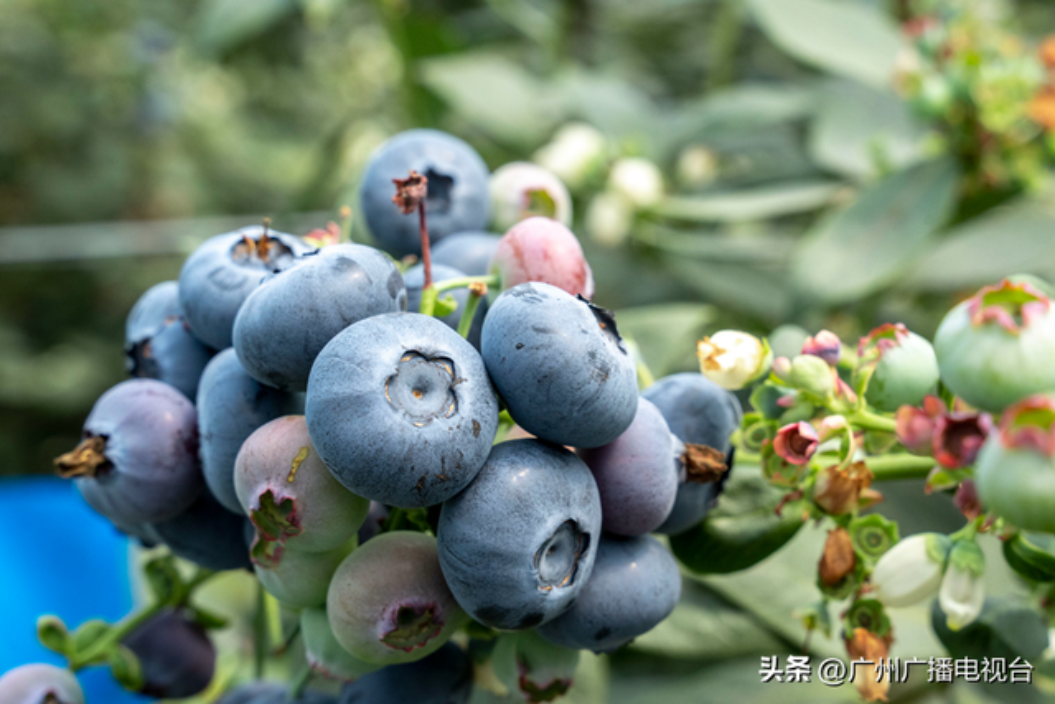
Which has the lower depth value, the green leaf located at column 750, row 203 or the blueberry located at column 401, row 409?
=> blueberry
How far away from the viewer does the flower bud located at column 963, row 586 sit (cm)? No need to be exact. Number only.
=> 11
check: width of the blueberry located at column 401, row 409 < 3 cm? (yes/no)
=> Yes
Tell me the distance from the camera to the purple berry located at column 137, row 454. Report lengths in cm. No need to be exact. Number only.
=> 12
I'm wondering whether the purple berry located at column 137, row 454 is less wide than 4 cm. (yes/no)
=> Yes
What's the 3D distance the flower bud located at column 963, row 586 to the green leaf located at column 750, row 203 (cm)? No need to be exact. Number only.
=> 12
